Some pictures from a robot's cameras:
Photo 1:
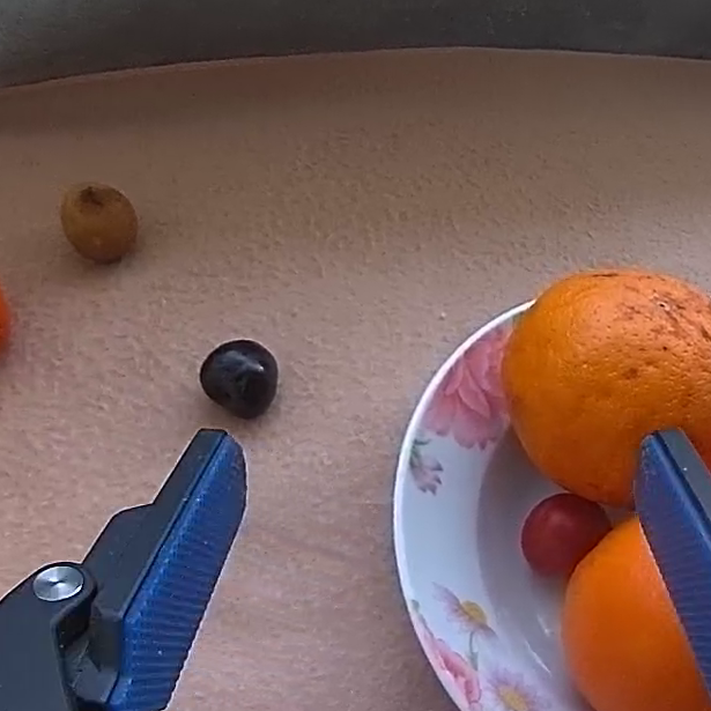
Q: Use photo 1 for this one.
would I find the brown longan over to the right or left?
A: Left
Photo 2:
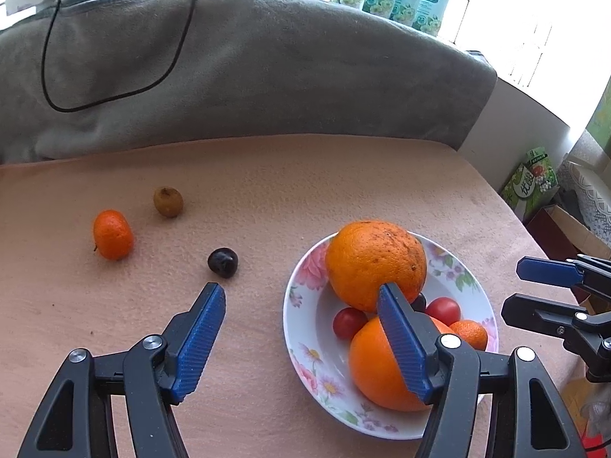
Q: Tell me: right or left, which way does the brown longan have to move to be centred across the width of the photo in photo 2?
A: Right
